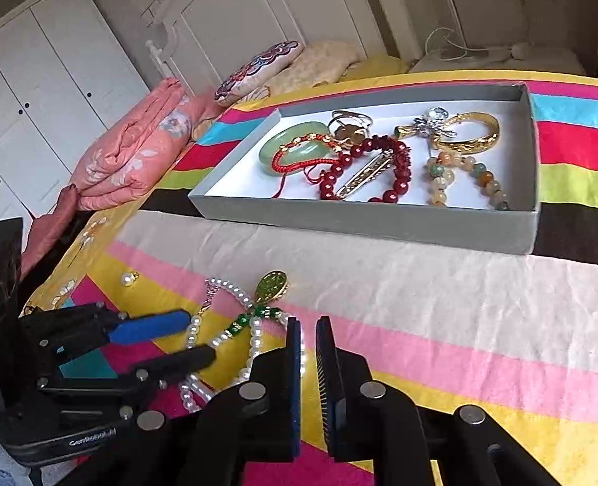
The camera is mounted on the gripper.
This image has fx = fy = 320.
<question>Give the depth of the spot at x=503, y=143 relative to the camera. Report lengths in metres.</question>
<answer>0.207 m</answer>
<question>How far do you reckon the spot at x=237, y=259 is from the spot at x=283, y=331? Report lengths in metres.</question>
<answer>0.087 m</answer>
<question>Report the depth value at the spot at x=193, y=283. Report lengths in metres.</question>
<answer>0.256 m</answer>
